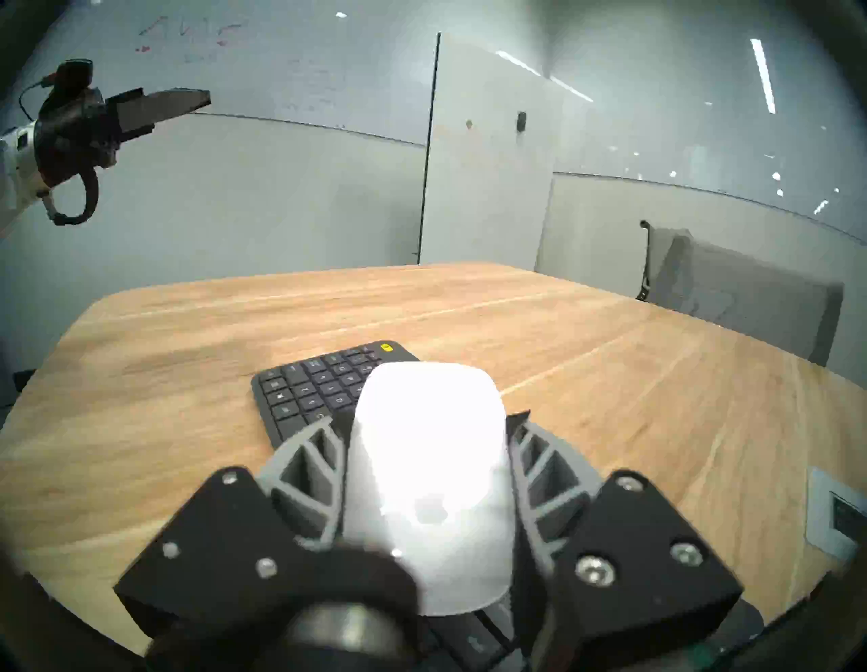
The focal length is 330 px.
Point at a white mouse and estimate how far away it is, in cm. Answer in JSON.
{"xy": [428, 479], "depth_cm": 9.4}
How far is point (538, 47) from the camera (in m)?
2.363
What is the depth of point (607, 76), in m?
2.177
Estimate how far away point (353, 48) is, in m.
1.604
